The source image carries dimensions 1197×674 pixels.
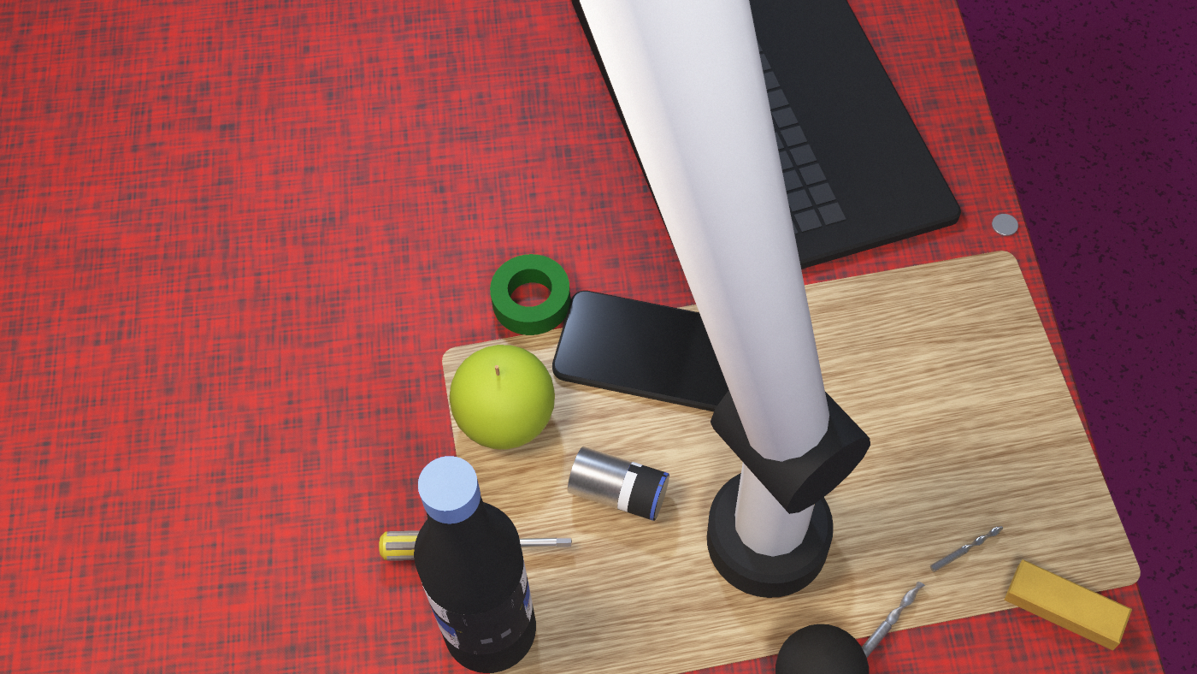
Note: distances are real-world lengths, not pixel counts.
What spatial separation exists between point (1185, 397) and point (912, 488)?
3.718 feet

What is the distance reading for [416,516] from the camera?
0.957 metres

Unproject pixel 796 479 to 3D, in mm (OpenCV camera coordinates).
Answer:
(106, 76, 761)

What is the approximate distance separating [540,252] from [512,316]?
71 mm

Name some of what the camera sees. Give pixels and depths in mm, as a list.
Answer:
- coin (1005,224): 1058 mm
- phone (639,351): 1004 mm

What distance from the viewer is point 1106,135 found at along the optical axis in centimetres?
214.6

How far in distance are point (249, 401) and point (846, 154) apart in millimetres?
480

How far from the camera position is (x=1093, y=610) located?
2.930 feet

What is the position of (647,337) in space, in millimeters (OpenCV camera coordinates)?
(35, 0, 1009)

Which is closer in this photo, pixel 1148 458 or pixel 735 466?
pixel 735 466

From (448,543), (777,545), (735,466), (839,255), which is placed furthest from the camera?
(839,255)

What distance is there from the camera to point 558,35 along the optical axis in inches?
45.76

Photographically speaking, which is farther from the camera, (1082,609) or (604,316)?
(604,316)

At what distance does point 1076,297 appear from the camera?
200.8 centimetres

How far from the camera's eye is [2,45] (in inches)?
46.16

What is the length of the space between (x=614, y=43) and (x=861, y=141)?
2.368 feet

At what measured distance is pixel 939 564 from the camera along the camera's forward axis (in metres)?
0.924

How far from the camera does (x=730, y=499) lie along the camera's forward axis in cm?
91.8
